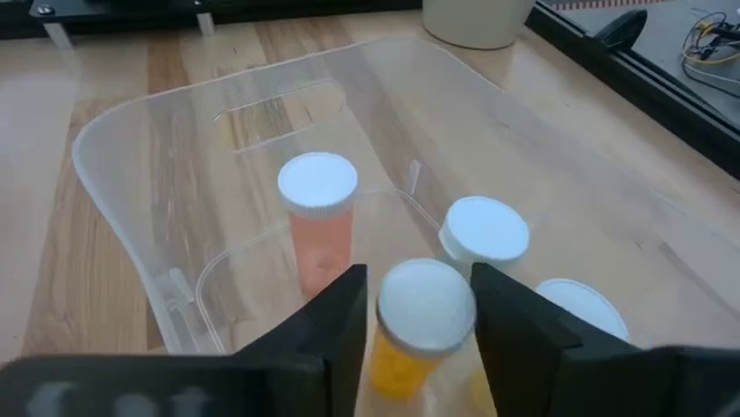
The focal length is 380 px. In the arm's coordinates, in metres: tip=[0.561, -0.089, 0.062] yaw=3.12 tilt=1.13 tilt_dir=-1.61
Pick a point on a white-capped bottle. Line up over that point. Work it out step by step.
White-capped bottle: at (424, 324)
Going straight down, the gripper lands at: (407, 274)
Error right in the image ≈ 0.002 m
Error up in the image ≈ -0.019 m
Image right, in the arm's axes = (cos(yaw), sin(yaw)) = (cos(3.12), sin(3.12)) = (-1.000, 0.022)
Image up, in the arm's axes = (-sin(yaw), cos(yaw)) = (-0.022, -1.000)
Move = error right * image right + error up * image up = 0.002 * (-1.000, 0.022) + (-0.019) * (-0.022, -1.000) = (-0.002, 0.019) m
Target = tip + move = (0.561, -0.089) + (-0.002, 0.019) = (0.559, -0.070) m
Length of the move = sqrt((-0.002)^2 + 0.019^2) = 0.019 m
Lined up to begin with (within 0.02 m)? 0.019 < 0.02, so yes
